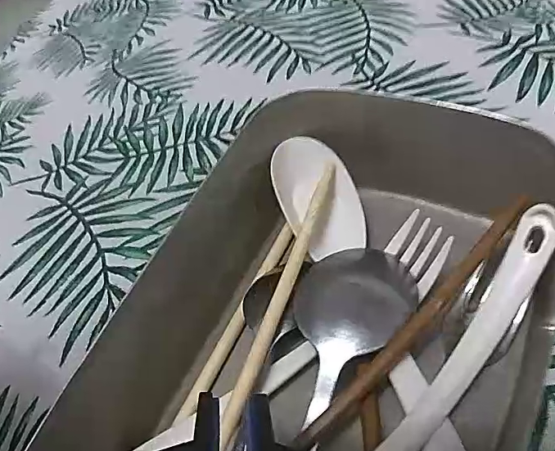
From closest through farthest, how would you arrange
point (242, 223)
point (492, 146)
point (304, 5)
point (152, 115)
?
point (492, 146) < point (242, 223) < point (152, 115) < point (304, 5)

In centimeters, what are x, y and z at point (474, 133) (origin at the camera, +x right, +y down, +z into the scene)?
(7.4, -3.6, 17.7)

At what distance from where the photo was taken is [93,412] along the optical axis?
14.1 centimetres

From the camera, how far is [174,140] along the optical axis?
0.951 ft

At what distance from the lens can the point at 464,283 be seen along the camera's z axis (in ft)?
0.55

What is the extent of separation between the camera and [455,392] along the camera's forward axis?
0.475 ft

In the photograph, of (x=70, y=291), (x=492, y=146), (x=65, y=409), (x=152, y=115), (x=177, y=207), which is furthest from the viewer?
(x=152, y=115)

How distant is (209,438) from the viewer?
9.9 centimetres

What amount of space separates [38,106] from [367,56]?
25.6 centimetres

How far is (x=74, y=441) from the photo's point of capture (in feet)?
0.44

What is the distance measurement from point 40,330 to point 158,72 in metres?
0.21

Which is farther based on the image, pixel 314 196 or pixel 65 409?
pixel 314 196

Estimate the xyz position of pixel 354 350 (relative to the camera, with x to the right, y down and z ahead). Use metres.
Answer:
(0.026, 0.040, 0.159)

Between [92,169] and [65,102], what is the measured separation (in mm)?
105

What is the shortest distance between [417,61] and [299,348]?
0.21m

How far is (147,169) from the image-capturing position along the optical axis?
0.28 meters

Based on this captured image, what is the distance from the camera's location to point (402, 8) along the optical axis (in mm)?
345

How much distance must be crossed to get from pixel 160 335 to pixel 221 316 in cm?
3.4

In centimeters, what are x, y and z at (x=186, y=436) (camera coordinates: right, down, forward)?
(-3.0, 7.1, 15.8)

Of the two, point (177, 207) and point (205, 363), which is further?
point (177, 207)

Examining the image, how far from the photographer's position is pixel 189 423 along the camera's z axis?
16.1 cm

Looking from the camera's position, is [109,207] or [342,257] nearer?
[342,257]

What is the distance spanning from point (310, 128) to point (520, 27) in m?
0.21
